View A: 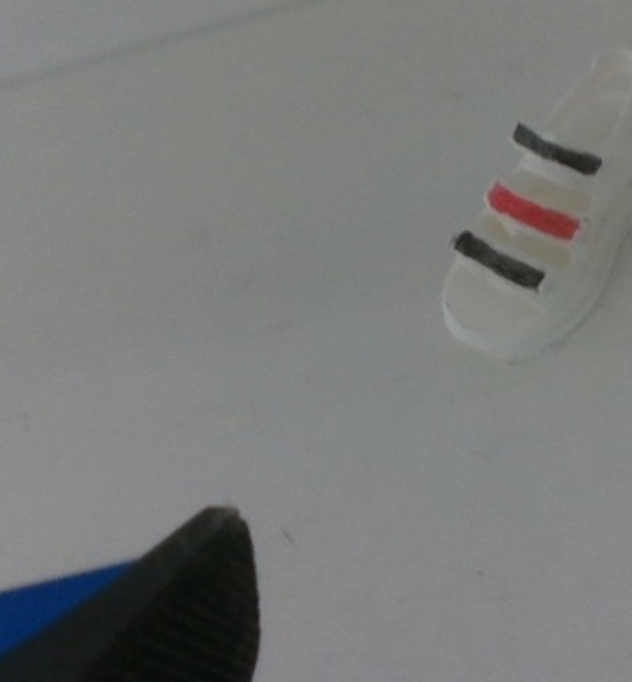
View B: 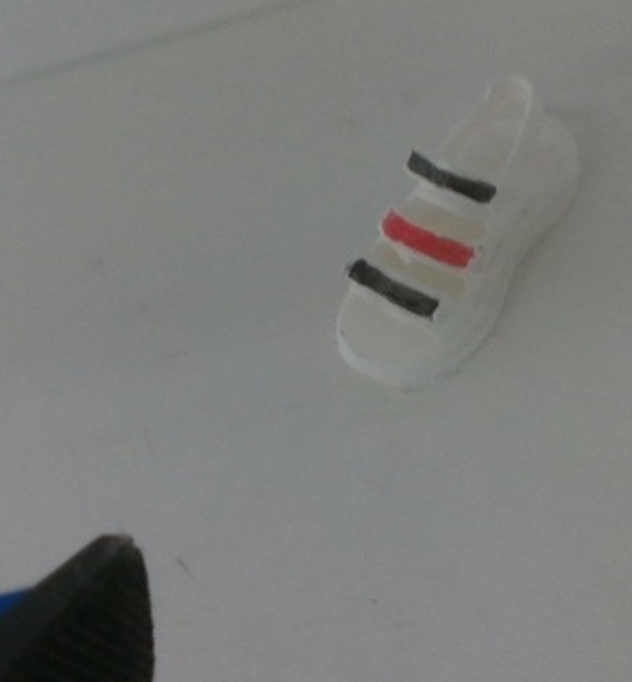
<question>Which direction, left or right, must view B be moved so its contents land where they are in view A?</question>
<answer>Right.</answer>
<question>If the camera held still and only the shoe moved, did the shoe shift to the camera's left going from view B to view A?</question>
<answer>No.</answer>
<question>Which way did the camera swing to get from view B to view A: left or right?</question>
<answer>Left.</answer>
